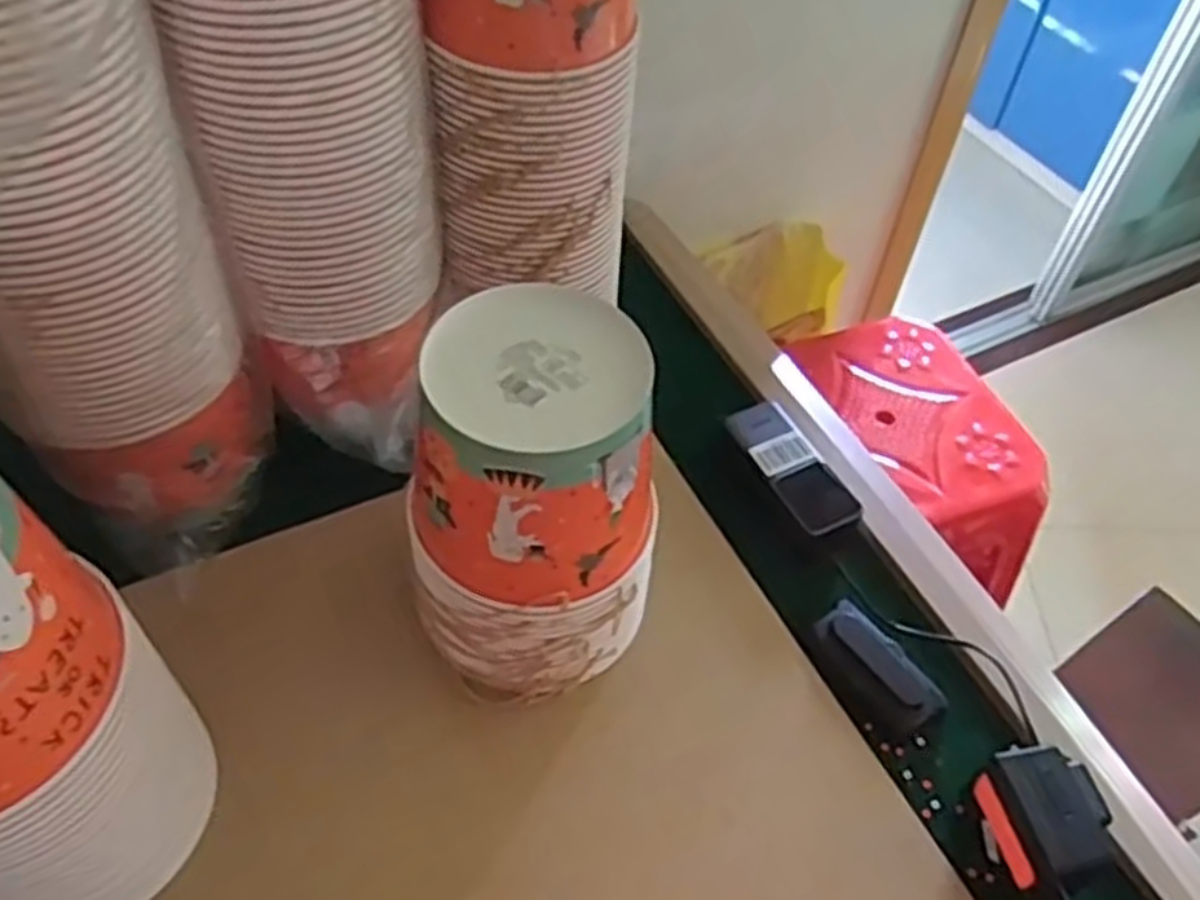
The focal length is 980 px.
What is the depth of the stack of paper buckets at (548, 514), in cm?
62.2
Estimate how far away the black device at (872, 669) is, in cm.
69.3
